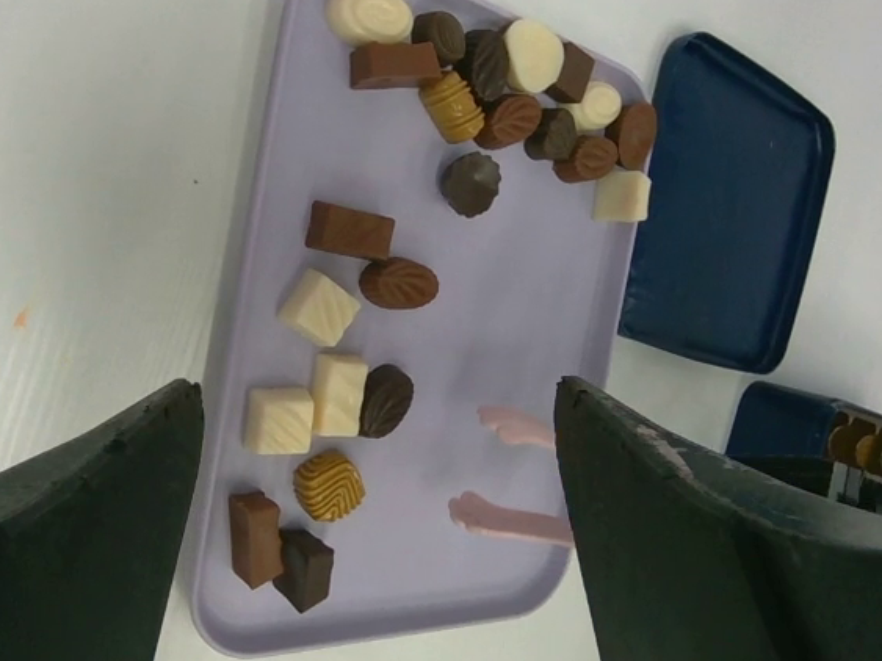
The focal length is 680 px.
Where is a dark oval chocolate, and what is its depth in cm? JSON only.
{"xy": [436, 28], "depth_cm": 29.3}
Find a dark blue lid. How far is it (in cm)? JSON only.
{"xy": [746, 140], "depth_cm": 43.5}
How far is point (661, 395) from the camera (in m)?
0.430
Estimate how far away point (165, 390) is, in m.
0.130
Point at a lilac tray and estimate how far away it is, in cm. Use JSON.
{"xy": [514, 328], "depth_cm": 35.6}
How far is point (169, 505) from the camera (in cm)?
12.4
